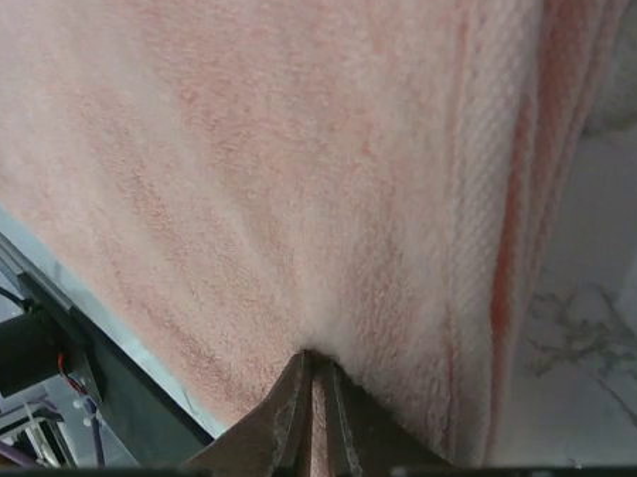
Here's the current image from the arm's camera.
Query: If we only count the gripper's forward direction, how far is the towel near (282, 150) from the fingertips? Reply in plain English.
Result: In the pointing direction, the distance still to close between the jaws and the towel near (282, 150) is 2.8 cm.
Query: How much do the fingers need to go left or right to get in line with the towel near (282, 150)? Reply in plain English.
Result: The arm's lateral step to align the jaws with the towel near (282, 150) is 0.8 cm left.
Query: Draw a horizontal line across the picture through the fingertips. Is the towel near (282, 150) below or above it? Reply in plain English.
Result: The towel near (282, 150) appears above the fingertips in the picture.
